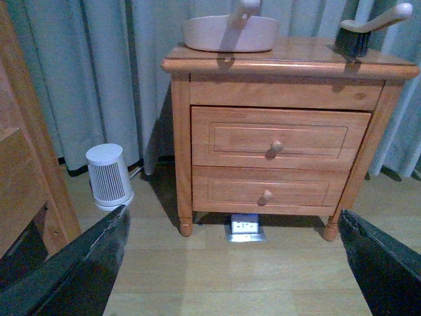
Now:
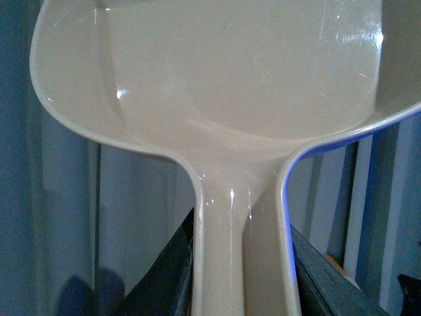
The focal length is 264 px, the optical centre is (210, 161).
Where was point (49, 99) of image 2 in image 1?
out of view
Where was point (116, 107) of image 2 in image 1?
out of view
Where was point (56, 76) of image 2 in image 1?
out of view
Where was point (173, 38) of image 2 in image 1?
out of view
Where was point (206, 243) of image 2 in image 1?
moved
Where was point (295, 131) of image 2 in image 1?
out of view
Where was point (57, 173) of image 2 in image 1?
out of view
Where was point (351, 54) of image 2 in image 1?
out of view
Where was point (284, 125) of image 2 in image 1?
out of view
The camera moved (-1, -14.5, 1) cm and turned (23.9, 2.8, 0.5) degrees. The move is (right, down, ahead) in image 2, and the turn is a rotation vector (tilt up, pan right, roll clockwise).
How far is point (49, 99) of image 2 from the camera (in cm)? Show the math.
Match in image 1: out of view, so can't triangulate
Depth by eye ≈ 13.2 cm
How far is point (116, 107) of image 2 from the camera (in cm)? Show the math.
Match in image 1: out of view, so can't triangulate
Depth by eye ≈ 18.1 cm
